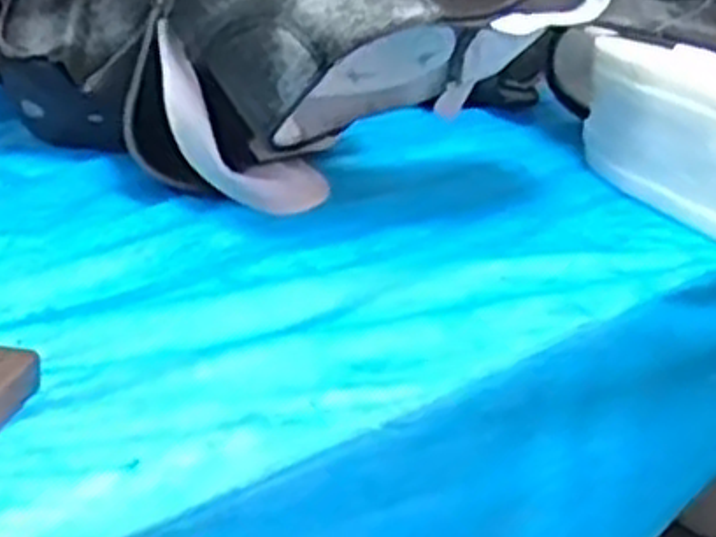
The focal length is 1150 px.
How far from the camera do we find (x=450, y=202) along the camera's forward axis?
87.0cm

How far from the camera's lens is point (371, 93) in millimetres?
864

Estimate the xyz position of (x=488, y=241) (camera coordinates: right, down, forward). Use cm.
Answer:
(9.1, -1.9, 79.1)

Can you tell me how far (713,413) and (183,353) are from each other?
40.5 centimetres

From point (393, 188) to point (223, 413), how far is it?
14.37 inches

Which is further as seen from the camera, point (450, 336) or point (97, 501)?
point (450, 336)

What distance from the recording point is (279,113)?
71.4 centimetres

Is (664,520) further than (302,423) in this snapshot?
Yes

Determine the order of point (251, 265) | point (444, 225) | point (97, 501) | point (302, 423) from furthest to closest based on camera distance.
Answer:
point (444, 225) > point (251, 265) > point (302, 423) > point (97, 501)

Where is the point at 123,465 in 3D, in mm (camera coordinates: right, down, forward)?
(-100, 84, 510)

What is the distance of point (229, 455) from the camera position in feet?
1.74

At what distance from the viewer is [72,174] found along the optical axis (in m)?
0.85

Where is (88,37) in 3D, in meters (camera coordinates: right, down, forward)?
(-0.190, -0.165, 0.828)

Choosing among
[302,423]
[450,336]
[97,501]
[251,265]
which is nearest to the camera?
[97,501]

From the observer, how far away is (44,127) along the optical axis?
92.0cm

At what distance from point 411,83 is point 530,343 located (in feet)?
0.99

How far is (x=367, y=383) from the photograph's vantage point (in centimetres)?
59.0

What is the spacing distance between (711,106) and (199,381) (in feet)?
1.38

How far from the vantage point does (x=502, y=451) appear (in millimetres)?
632

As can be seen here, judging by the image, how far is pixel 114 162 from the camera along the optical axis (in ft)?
2.83

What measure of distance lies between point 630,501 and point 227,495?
342 millimetres

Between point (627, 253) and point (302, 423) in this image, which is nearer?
point (302, 423)

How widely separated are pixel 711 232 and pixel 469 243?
0.18 meters
